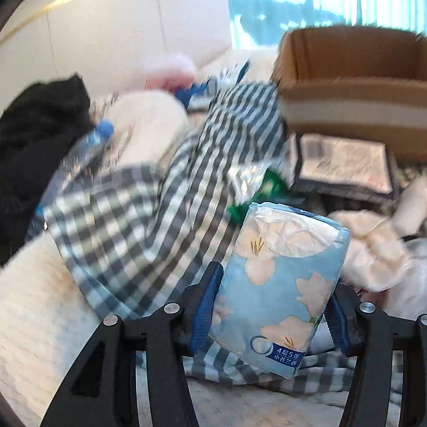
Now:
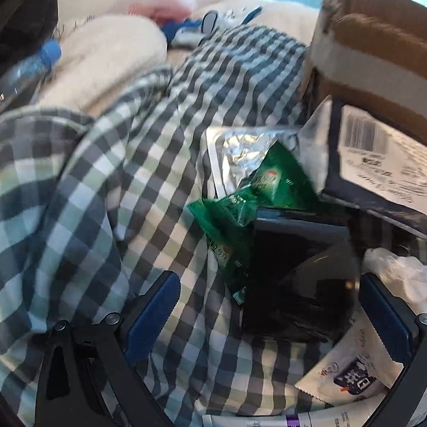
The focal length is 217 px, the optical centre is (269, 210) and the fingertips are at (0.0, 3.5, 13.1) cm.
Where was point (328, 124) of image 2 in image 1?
[294, 149]
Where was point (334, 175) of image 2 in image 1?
[298, 176]
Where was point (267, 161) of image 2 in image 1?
[265, 178]
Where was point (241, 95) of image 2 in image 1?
[247, 143]
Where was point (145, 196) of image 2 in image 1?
[201, 209]
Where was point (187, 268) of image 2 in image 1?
[229, 244]
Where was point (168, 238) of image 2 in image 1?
[217, 229]
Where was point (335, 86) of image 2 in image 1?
[294, 126]
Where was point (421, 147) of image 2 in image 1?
[362, 144]
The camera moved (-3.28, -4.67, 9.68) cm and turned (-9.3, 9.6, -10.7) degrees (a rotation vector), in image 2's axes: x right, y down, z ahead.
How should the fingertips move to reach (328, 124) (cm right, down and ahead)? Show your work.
Match in image 1: (294, 149)
Lens distortion: large, but it has little effect on this depth
Corrected for the turn = (294, 149) rotated by (9.3, -9.6, 10.7) degrees = (273, 112)
Disparity in x = 273 − 328 = -55 px
Pixels from centre = 273 − 269 = 4 px
Depth = (focal length × move right − pixels from centre × move ahead) / disparity = (217 × (-3.28) − 4 × 9.68) / (-55) = (-711.76 − 38.72) / (-55) = -750.48 / (-55) = 13.6 cm
Right of the camera ≈ 4.0 cm
Down from the camera ≈ -5.9 cm
Offset = (right, down, depth) − fingertips = (4.0, -5.9, 13.6) − (0.0, 3.5, 13.1) = (4.0, -9.4, 0.5) cm
Between the fingers? no
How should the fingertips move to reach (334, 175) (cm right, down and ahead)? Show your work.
Match in image 1: (298, 176)
Lens distortion: small
Corrected for the turn = (298, 176) rotated by (9.3, -9.6, 10.7) degrees = (271, 142)
Disparity in x = 271 − 334 = -63 px
Pixels from centre = 271 − 269 = 2 px
Depth = (focal length × move right − pixels from centre × move ahead) / disparity = (217 × (-3.28) − 2 × 9.68) / (-63) = (-711.76 − 19.36) / (-63) = -731.12 / (-63) = 11.6 cm
Right of the camera = (x − centre x) × depth / focal length = (334 − 269) × 11.6 / 217 = 3.5 cm
Down from the camera = (y − centre y) × depth / focal length = (175 − 210) × 11.6 / 217 = -1.9 cm
Offset = (right, down, depth) − fingertips = (3.5, -1.9, 11.6) − (0.0, 3.5, 13.1) = (3.5, -5.4, -1.5) cm
Between the fingers? no
